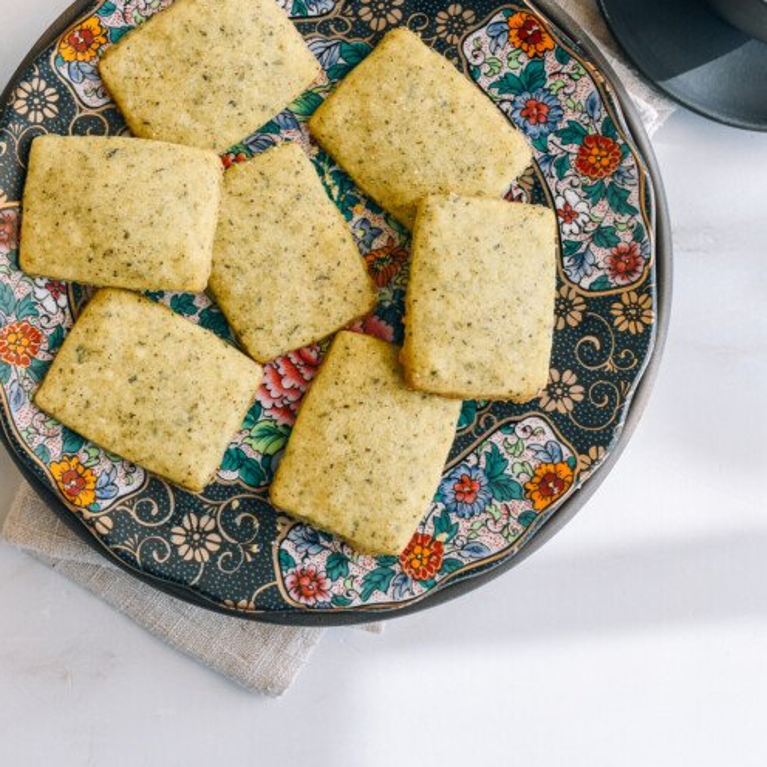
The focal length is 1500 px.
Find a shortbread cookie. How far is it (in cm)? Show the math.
Pixel: (365, 449)
Edges: (356, 549), (376, 339)
Apparent span = sqrt((376 - 356)^2 + (549 - 339)^2) = 211 px
Actual span: about 7.2 cm
Distance from the camera = focal length * actual span / apparent span = 1500 * 7.2 / 211 = 51.2 cm
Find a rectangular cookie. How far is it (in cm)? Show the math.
Pixel: (150, 387)
Edges: (64, 342), (237, 430)
Apparent span = sqrt((237 - 64)^2 + (430 - 342)^2) = 194 px
Actual span: about 6.6 cm
Distance from the camera = focal length * actual span / apparent span = 1500 * 6.6 / 194 = 51.0 cm
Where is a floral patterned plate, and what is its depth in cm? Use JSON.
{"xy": [492, 439], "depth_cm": 52.2}
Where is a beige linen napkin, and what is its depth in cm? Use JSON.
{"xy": [187, 620], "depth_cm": 55.4}
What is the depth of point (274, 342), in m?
0.520
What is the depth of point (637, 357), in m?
0.514
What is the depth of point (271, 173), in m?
0.523
